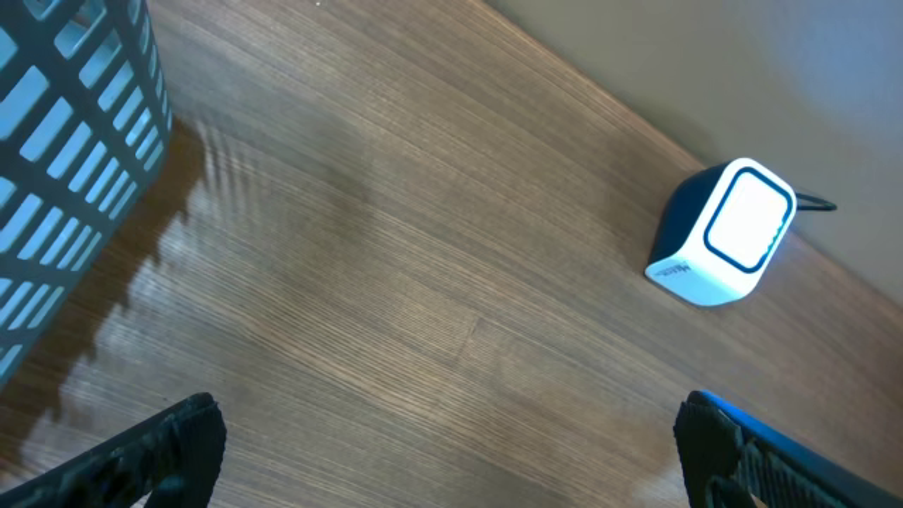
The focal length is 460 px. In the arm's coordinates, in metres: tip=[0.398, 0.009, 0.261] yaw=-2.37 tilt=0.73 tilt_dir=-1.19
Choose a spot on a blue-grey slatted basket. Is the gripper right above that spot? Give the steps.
Blue-grey slatted basket: at (86, 115)
Going straight down, the gripper lands at: (336, 369)
Gap right in the image ≈ -0.127 m
Gap up in the image ≈ 0.116 m
Image right, in the arm's axes = (cos(yaw), sin(yaw)) = (cos(-2.37), sin(-2.37)) = (-0.717, -0.697)
Image up, in the arm's axes = (-sin(yaw), cos(yaw)) = (0.697, -0.717)
Move = gap right · image right + gap up · image up = -0.127 · (-0.717, -0.697) + 0.116 · (0.697, -0.717) = (0.172, 0.005) m
Goal = tip + move = (0.398, 0.009) + (0.172, 0.005) = (0.570, 0.014) m
Length of the move = √(0.172² + 0.005²) = 0.172 m
Lined up (within 0.02 m)? 0.172 ≥ 0.02, so no
